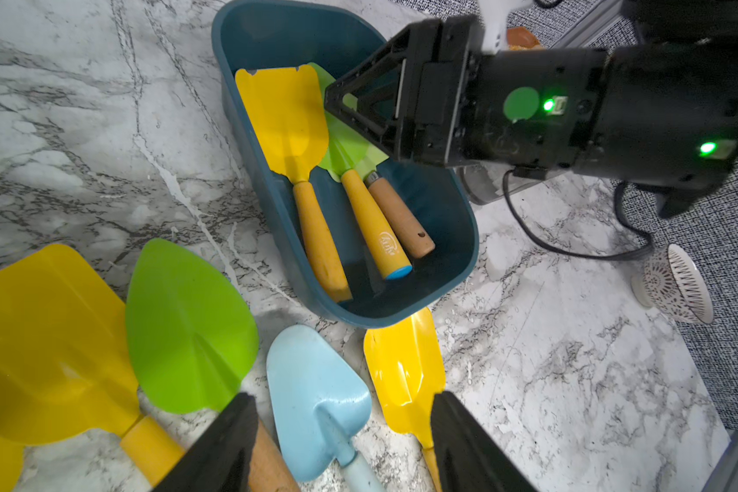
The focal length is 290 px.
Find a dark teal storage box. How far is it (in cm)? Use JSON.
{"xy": [265, 32], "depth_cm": 23.1}
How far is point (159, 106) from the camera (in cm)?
22.4
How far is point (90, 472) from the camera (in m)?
0.152
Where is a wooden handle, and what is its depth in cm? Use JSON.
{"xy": [413, 235], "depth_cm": 25.5}
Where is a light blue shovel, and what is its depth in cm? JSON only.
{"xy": [320, 395], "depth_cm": 20.8}
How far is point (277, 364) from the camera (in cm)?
19.2
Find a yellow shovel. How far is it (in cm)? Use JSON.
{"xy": [404, 359], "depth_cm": 23.7}
